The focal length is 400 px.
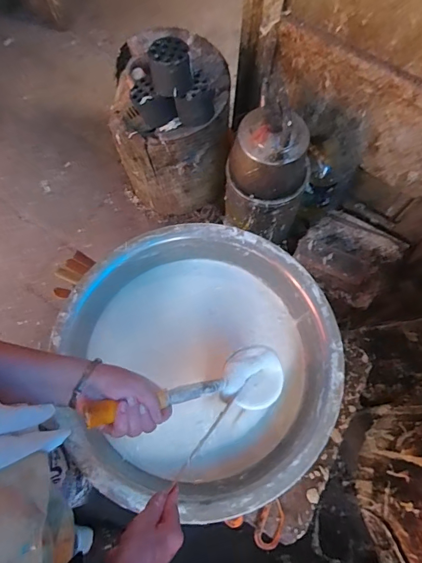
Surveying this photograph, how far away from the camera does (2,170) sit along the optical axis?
1.565 m

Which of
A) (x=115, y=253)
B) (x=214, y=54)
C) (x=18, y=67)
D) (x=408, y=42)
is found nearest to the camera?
(x=115, y=253)

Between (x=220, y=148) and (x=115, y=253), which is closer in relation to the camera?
(x=115, y=253)

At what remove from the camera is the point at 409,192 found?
123.2 cm

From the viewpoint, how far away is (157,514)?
467 millimetres

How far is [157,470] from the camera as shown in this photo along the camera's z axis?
2.320 ft

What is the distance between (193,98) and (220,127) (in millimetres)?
196

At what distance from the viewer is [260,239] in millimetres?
789

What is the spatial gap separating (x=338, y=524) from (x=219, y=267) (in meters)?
0.896

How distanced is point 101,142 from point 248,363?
1.292 meters

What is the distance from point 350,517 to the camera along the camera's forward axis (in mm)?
1194

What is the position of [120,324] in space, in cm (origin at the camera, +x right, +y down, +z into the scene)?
(-18.2, 8.7, 80.9)

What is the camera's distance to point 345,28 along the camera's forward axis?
0.959 meters

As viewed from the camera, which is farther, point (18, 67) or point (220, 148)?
point (18, 67)

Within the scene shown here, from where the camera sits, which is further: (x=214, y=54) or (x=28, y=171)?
(x=28, y=171)

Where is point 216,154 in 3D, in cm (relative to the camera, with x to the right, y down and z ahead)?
(1.7, -38.8, 122.5)

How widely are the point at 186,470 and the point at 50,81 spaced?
167.6cm

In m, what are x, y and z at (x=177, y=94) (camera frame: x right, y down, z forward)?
(-0.081, -0.459, 0.986)

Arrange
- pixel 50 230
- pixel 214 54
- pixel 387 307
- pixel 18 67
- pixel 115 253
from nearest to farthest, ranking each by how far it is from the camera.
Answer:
pixel 115 253, pixel 214 54, pixel 387 307, pixel 50 230, pixel 18 67

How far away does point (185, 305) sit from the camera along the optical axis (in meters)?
0.837

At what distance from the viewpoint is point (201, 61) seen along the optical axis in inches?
45.53

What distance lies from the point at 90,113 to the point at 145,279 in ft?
3.713

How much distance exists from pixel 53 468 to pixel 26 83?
168.2 centimetres
